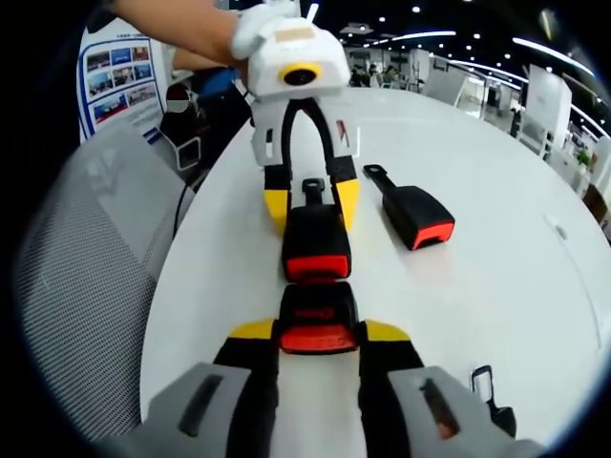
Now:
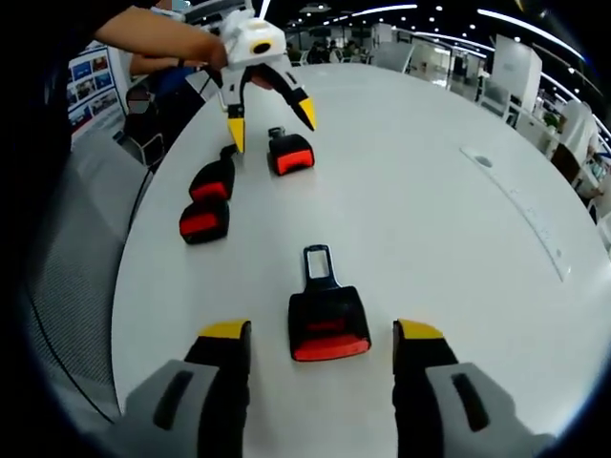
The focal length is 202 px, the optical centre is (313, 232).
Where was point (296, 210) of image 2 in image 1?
[441, 307]
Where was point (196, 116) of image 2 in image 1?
[246, 126]
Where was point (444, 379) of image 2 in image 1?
on the gripper
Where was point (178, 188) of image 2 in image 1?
[238, 228]
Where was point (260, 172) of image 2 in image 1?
[375, 233]
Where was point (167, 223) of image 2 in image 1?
[228, 291]
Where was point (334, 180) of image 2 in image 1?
[469, 262]
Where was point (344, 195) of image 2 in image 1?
[482, 285]
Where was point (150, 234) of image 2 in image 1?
[197, 299]
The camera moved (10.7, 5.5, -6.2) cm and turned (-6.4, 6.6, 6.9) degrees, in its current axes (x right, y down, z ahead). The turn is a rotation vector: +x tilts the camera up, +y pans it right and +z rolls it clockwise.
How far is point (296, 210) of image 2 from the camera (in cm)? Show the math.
Match in image 1: (441, 307)
Lens distortion: too large to triangulate
Depth by eye ~ 20.5 cm
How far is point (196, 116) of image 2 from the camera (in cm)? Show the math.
Match in image 1: (246, 126)
Lens distortion: too large to triangulate
Depth by eye ~ 54.1 cm
